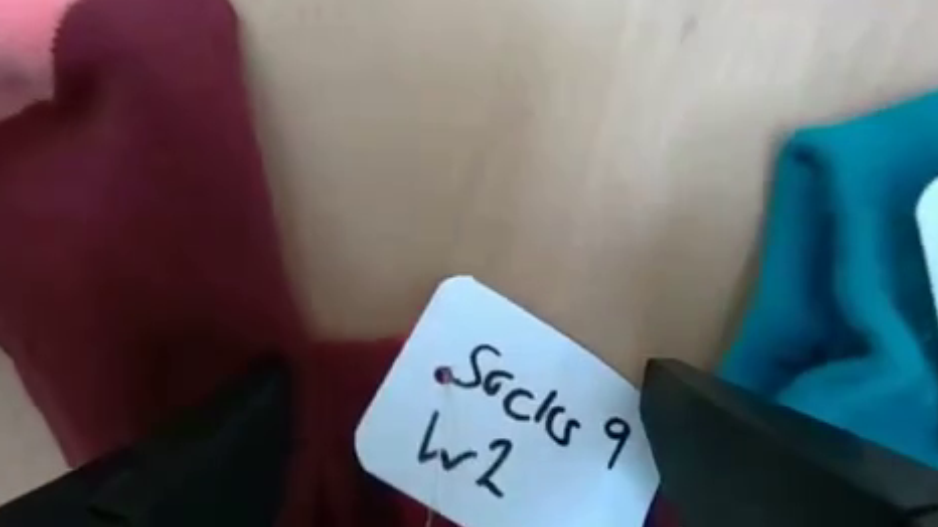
From the camera's view, the hand is located, with respect to the maroon sock located at (107, 226), on the right.
Moving the teal garment located at (860, 286) over to the maroon sock located at (107, 226) requires a horizontal shift in the frame to the left.
